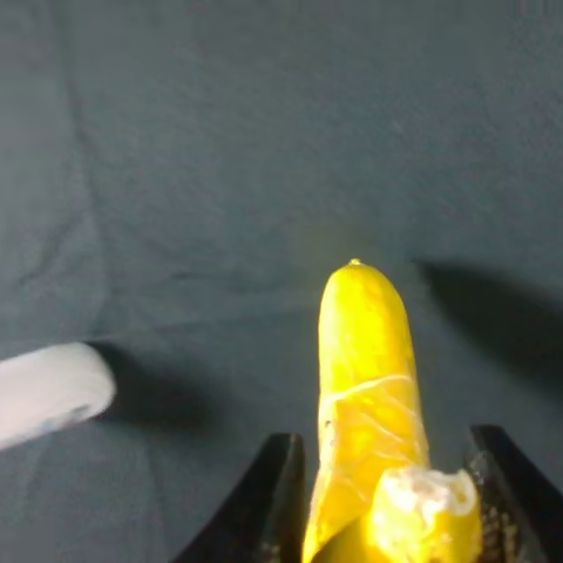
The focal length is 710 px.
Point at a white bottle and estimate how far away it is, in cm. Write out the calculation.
Location: (35, 393)
Edges: (25, 355), (51, 430)
Size in pixels = sqrt((51 - 25)**2 + (430 - 355)**2) = 79 px
Actual size ~ 3.6 cm
Depth = focal length * actual size / size in pixels = 710 * 3.6 / 79 = 32.4 cm
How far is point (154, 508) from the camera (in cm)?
36.5
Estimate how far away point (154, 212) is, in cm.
34.7
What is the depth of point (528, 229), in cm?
28.0
